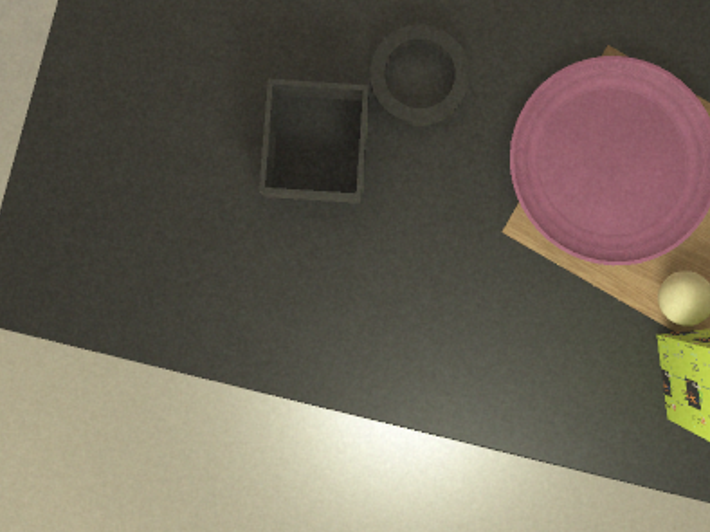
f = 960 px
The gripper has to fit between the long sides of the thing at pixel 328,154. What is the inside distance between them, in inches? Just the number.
3.6
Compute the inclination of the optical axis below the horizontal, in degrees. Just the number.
89
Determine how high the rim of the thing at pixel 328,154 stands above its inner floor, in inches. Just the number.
2.6
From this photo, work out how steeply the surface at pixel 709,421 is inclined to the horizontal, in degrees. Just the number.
90
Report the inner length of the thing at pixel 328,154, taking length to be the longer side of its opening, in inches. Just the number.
4.2
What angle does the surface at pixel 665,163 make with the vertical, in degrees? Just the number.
90
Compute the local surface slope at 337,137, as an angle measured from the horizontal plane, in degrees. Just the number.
0
